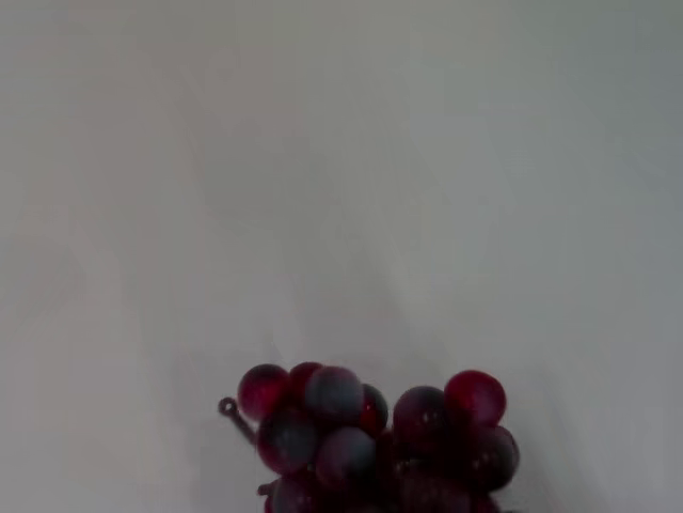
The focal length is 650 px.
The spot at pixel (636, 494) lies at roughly 0.24 m from the camera.
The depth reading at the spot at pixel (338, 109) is 0.31 m.
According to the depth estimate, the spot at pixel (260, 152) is 0.30 m from the camera.
